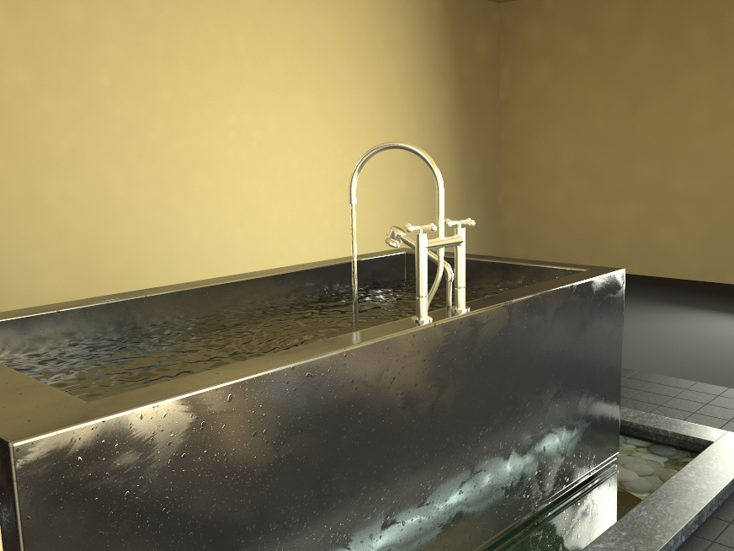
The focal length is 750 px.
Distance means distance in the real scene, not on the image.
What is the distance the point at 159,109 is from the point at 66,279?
4.16 ft

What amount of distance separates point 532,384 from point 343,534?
83cm

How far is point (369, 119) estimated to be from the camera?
6.41 m

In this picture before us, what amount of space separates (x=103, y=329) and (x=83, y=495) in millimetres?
1109

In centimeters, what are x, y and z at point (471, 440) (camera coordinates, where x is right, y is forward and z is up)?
(29, 207, -46)

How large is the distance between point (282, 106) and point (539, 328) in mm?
3923

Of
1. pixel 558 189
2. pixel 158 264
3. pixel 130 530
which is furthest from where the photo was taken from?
pixel 558 189

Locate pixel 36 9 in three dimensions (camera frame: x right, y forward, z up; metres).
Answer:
(-1.91, 4.38, 1.54)

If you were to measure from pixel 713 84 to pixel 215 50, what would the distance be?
4.12m

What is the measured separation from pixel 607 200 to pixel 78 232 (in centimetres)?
475

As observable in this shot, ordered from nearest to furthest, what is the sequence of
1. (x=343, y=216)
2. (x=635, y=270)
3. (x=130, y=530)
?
(x=130, y=530) → (x=343, y=216) → (x=635, y=270)

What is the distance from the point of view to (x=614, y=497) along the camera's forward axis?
8.21 ft

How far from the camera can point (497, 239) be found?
798 centimetres

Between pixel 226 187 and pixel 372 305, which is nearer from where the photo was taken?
pixel 372 305

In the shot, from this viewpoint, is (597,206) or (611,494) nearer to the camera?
(611,494)

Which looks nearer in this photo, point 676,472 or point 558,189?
point 676,472

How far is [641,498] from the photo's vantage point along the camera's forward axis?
98.0 inches

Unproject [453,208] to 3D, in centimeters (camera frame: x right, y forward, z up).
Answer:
(86, 737, 66)

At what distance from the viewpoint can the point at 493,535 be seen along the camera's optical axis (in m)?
2.20

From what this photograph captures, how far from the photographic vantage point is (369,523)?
179 centimetres

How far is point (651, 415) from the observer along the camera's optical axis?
3.07 meters

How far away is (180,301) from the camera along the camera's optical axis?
2486 mm

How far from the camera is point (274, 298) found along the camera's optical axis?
2.77 metres
